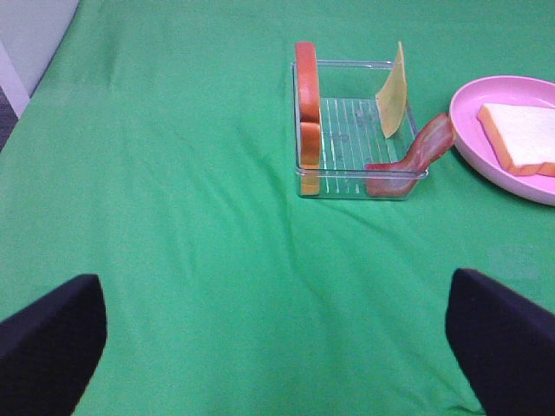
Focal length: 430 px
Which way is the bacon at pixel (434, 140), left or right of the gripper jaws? Right.
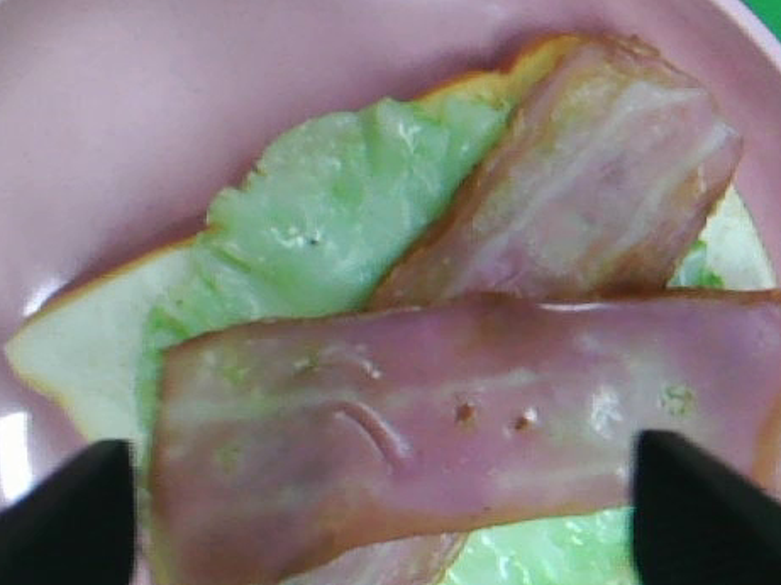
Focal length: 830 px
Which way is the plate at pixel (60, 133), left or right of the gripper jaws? Left.
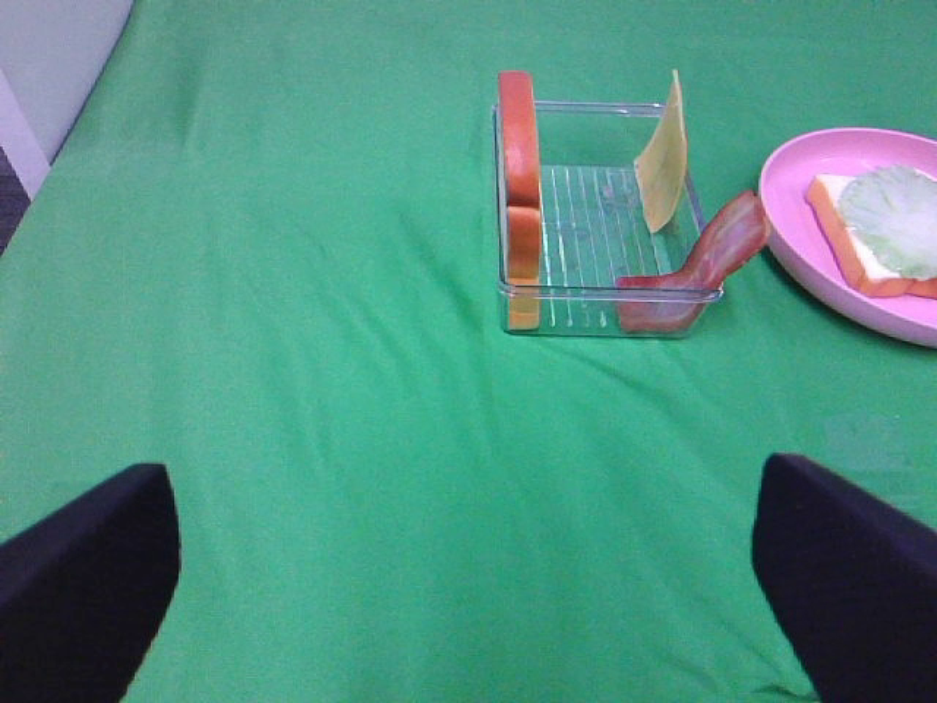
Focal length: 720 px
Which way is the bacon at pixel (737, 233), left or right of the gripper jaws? Right.
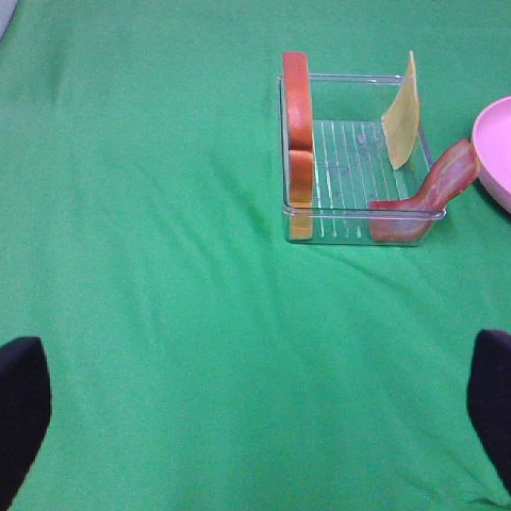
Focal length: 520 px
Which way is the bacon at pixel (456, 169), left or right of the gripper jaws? Right.
